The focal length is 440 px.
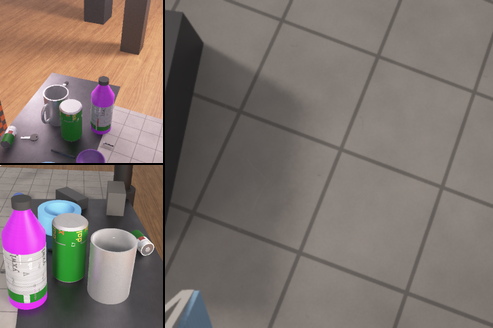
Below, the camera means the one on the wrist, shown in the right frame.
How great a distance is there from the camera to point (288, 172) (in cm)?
23.7

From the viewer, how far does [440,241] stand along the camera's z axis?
0.23 meters

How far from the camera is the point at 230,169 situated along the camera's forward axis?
0.782 feet

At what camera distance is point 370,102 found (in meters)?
0.24

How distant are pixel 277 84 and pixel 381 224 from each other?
96mm

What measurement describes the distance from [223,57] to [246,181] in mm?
71

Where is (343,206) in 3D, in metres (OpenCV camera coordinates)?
(0.007, 0.022, 0.232)

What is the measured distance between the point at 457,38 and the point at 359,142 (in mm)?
85

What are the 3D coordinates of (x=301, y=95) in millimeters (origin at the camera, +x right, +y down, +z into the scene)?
(-15, -38, 245)

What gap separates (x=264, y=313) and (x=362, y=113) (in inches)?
4.52

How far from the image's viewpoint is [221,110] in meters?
0.24

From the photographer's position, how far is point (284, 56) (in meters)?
0.25

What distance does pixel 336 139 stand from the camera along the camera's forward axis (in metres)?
0.24

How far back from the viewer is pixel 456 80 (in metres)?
0.24

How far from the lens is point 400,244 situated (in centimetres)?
22.7

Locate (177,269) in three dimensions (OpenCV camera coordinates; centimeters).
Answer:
(-7.5, 5.2, 22.9)

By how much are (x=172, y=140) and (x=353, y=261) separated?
0.11 m
